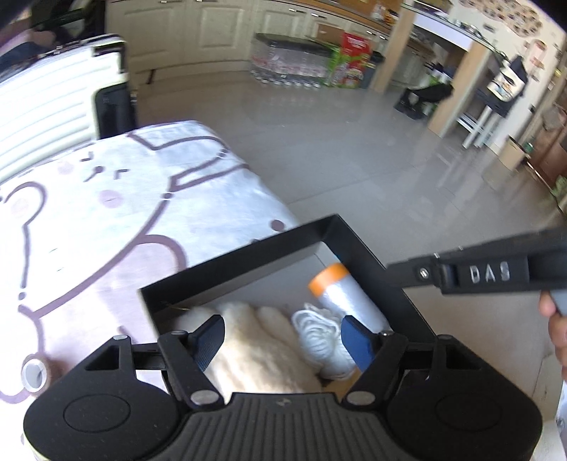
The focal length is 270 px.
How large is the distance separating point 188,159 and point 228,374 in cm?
32.8

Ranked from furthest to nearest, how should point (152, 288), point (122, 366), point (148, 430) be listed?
1. point (152, 288)
2. point (122, 366)
3. point (148, 430)

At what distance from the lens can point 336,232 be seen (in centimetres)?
27.2

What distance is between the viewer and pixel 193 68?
100.6 centimetres

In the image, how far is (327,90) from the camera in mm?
1239

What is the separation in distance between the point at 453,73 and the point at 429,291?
5.180ft

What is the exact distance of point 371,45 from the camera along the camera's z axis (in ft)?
3.888

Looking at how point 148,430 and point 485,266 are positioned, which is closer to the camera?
point 148,430

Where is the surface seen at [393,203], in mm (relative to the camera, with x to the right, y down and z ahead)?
(332, -164, 727)

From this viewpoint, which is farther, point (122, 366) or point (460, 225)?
point (460, 225)

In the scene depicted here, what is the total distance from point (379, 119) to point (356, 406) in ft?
4.628

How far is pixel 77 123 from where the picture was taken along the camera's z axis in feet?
0.983

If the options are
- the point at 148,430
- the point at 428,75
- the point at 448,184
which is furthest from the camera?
the point at 428,75

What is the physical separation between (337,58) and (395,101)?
606 mm

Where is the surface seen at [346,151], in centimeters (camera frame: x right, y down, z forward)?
(22.1, -36.8, 83.9)

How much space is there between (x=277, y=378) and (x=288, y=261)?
5.80 inches

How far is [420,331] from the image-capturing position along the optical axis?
22.0 centimetres

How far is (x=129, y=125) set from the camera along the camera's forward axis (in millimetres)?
386

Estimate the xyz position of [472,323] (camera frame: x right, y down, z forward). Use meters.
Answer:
(0.497, 0.168, 0.544)

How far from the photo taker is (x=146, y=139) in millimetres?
373

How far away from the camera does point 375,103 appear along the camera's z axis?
1.310m

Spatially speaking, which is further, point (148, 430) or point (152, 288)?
point (152, 288)

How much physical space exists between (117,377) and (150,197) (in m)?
0.301
